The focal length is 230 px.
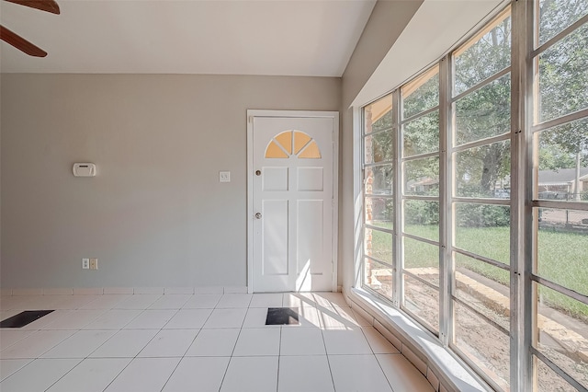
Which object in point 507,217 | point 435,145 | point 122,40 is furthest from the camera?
point 122,40

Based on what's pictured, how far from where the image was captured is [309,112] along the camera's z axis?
270cm

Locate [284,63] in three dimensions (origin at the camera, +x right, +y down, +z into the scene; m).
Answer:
(-0.10, -1.38, 2.46)

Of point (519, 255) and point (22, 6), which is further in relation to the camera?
point (22, 6)

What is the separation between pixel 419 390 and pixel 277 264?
168 centimetres

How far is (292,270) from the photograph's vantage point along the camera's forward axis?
2730 mm

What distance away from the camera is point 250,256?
270cm

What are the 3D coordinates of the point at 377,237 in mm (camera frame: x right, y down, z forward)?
(787, 395, 2219)

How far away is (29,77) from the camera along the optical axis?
2.63m

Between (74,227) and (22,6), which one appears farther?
(74,227)

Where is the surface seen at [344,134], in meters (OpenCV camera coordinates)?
(0.57, -0.69, 2.64)

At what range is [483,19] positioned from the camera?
3.89 ft

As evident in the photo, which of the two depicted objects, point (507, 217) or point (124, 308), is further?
point (124, 308)

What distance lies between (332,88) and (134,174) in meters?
2.48

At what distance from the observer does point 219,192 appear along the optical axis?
2.70m

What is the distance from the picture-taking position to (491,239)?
3.92 feet

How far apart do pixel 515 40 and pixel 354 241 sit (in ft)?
5.98

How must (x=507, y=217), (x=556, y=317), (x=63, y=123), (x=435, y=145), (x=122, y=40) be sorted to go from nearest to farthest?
(x=556, y=317) → (x=507, y=217) → (x=435, y=145) → (x=122, y=40) → (x=63, y=123)

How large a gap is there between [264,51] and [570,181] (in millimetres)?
2323

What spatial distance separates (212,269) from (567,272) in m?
2.73

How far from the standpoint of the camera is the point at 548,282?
947mm

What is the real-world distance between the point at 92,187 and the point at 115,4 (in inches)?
74.7

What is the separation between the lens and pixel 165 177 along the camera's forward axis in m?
2.68
